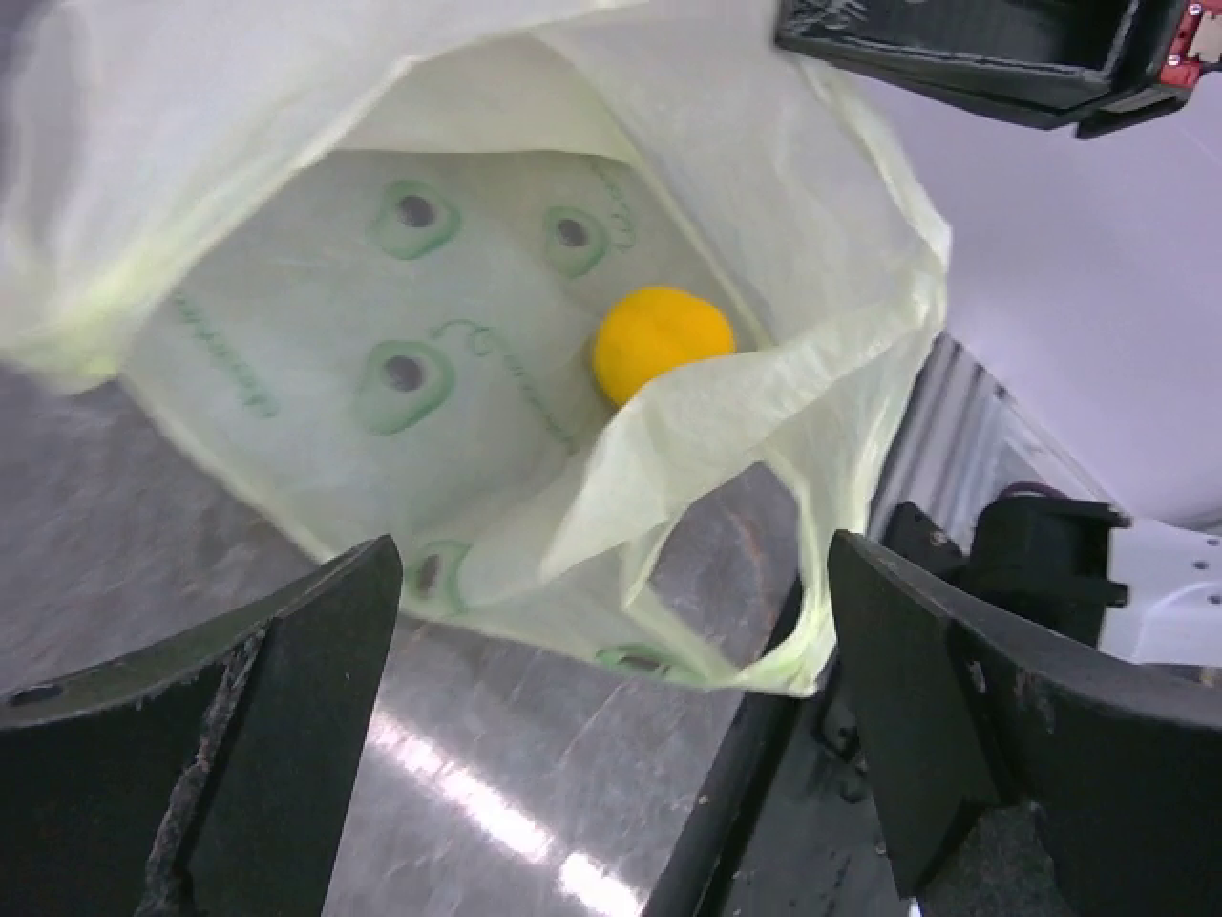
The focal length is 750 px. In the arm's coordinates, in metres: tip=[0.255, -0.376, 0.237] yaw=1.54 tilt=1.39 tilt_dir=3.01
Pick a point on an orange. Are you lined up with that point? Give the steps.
Orange: pixel (663, 344)
Where the gripper would land if lowered straight down: (384, 716)
Gap right in the image ≈ 0.115 m
Gap up in the image ≈ 0.199 m
Image right, in the arm's axes = (cos(yaw), sin(yaw)) = (cos(1.54), sin(1.54)) = (0.031, 1.000)
Image up, in the arm's axes = (-sin(yaw), cos(yaw)) = (-1.000, 0.031)
Move = gap right × image right + gap up × image up = 0.115 × (0.031, 1.000) + 0.199 × (-1.000, 0.031) = (-0.195, 0.121) m
Target = tip + move = (0.255, -0.376) + (-0.195, 0.121) = (0.060, -0.255) m
Distance to move = √((-0.195)² + 0.121²) = 0.229 m
Lined up (within 0.02 m)? 0.229 ≥ 0.02, so no
